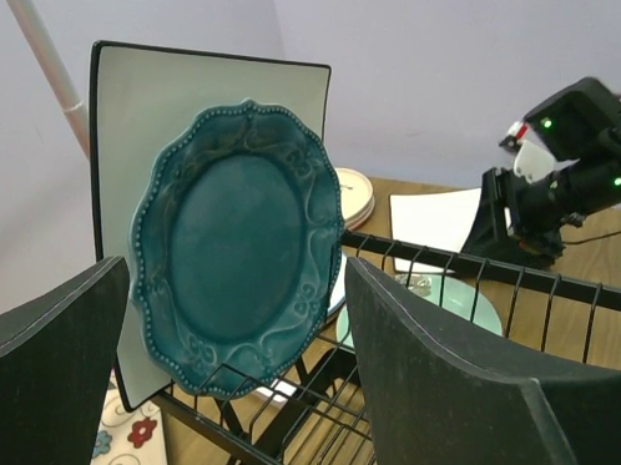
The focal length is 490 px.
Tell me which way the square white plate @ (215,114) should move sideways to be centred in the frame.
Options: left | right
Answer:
right
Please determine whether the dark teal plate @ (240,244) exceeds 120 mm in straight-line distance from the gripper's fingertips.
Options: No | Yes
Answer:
Yes
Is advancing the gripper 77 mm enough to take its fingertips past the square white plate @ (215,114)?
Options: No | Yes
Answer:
No
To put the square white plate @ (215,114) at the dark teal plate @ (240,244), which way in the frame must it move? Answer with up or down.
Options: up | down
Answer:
down
